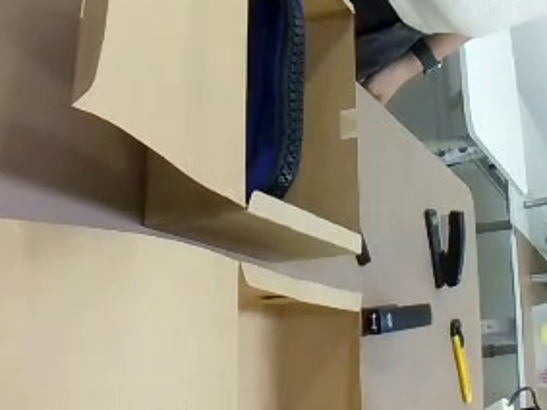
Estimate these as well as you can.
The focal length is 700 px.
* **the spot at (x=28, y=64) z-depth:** 41.8 centimeters
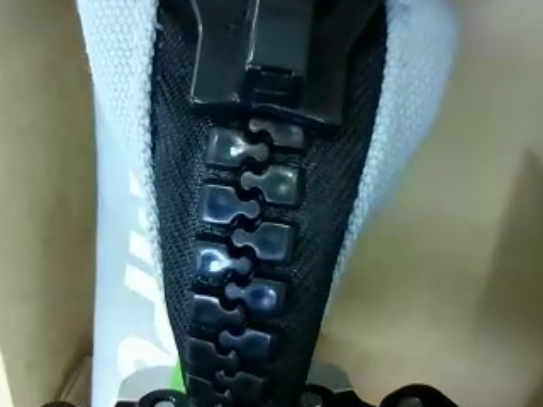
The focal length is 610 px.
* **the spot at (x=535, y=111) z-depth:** 17.9 centimeters
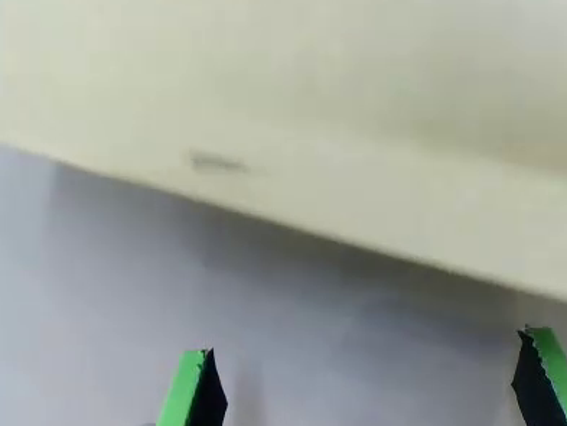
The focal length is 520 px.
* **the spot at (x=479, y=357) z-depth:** 16.0 centimeters
